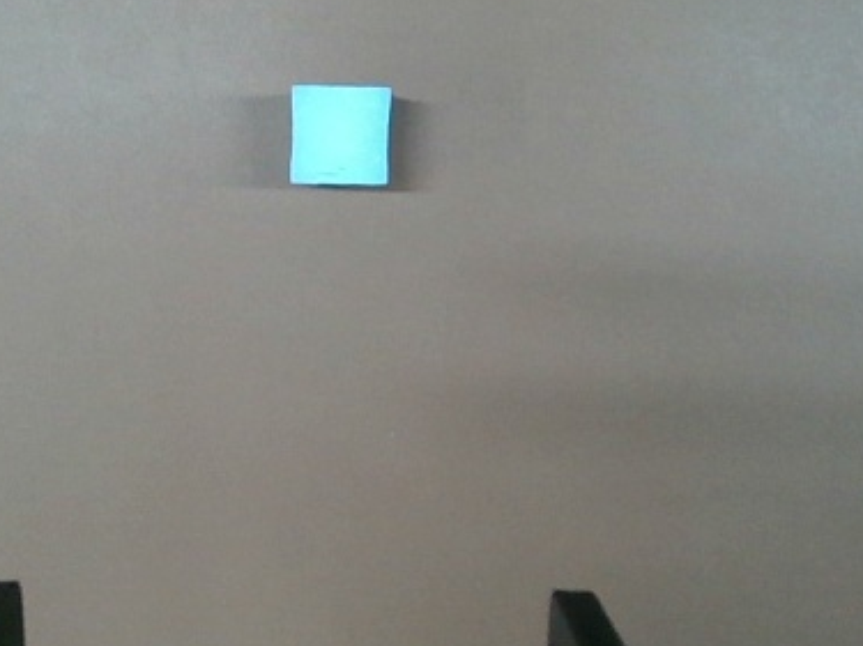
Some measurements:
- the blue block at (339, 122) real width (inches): 2
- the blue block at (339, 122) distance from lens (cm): 54
